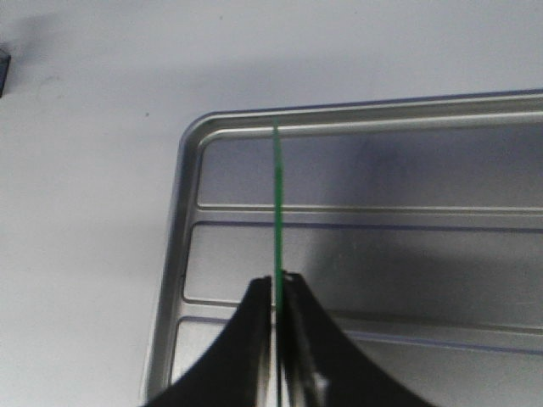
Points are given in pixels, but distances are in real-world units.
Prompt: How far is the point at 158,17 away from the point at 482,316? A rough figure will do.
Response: About 233 mm.

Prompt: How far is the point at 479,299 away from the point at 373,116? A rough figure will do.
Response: About 87 mm.

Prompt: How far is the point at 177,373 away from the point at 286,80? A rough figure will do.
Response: About 149 mm.

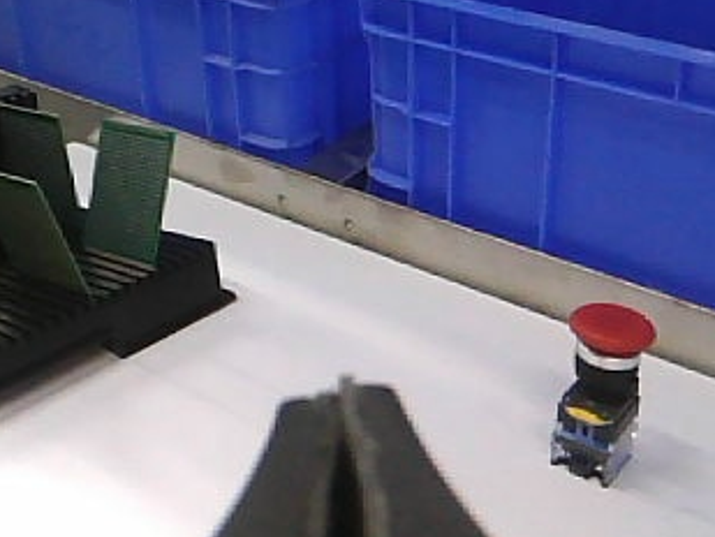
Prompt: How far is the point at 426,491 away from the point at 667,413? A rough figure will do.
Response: About 535 mm.

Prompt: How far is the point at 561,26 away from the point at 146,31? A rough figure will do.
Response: About 327 mm.

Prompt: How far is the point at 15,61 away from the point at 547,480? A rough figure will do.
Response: About 585 mm.

